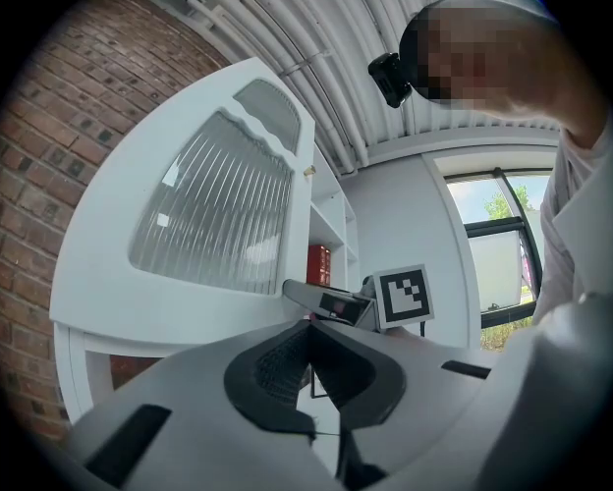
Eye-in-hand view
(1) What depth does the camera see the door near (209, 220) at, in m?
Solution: Approximately 0.155m.
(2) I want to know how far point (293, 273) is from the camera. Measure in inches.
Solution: The depth is 9.1in.
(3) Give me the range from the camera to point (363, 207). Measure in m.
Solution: Around 1.333m.
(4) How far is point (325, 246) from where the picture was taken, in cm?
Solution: The camera is 67.6cm from point (325, 246).
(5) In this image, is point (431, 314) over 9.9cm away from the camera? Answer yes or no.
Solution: yes
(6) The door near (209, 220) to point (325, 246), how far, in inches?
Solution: Close to 22.0in.
